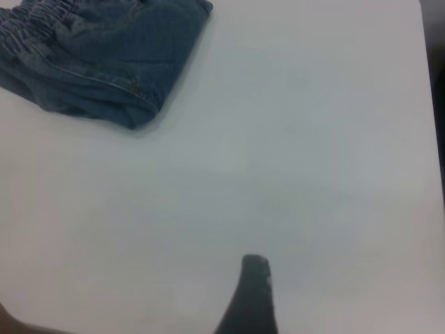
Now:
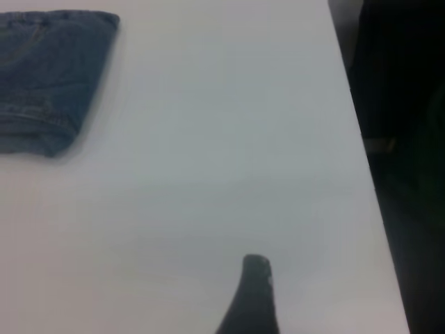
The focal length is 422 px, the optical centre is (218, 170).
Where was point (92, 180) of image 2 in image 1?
[166, 157]
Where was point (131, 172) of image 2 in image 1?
[203, 156]
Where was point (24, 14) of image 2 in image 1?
out of view
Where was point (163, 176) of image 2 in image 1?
[233, 165]
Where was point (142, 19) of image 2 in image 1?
[234, 10]
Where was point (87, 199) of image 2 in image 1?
[158, 174]
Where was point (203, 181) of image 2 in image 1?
[271, 178]
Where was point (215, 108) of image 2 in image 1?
[294, 108]
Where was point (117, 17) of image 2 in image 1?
[211, 4]
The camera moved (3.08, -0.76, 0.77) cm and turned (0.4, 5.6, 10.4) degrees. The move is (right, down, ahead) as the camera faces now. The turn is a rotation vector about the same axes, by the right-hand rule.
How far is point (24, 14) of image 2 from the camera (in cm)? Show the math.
Match in image 1: out of view, so can't triangulate
Depth by eye ~ 59.6 cm
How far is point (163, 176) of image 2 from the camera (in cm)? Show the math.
Match in image 1: (233, 165)
Lens distortion: small
With the camera's turn undone = (233, 165) rotated by (-0.4, -5.6, -10.4) degrees = (191, 169)
Disparity in x = 191 - 163 = 28 px
Pixels from centre = 191 - 218 = -27 px
Depth = (focal length * move right - pixels from centre * move ahead) / disparity = (422 * 3.08 - (-27) * 0.77) / 28 = (1299.76 - (-20.79)) / 28 = 1320.55 / 28 = 47.2 cm
